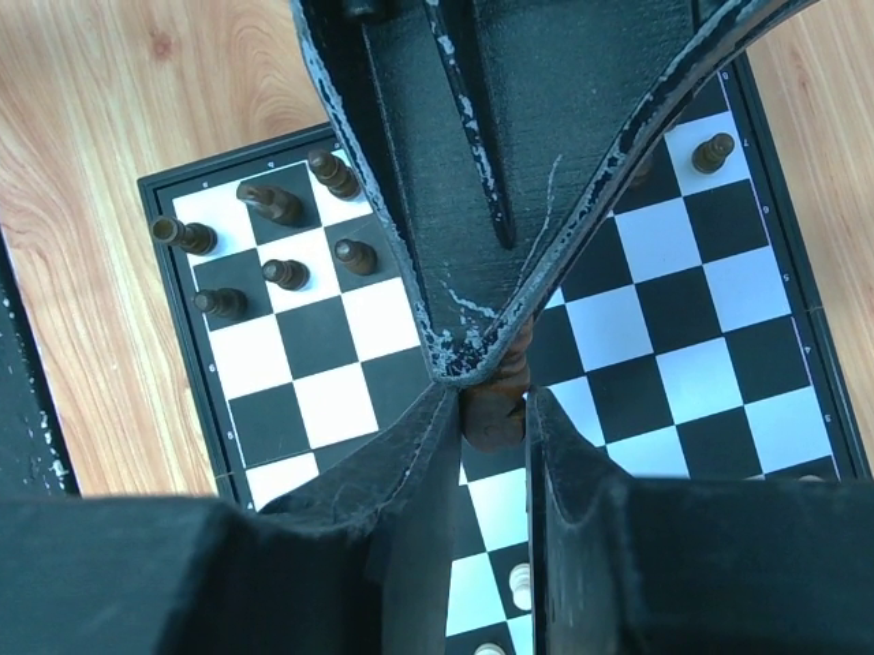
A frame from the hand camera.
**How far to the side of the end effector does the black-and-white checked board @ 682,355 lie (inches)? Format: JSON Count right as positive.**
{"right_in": 3.4}

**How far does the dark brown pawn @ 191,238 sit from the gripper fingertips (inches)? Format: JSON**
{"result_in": 8.3}

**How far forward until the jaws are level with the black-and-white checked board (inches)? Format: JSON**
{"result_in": 3.7}

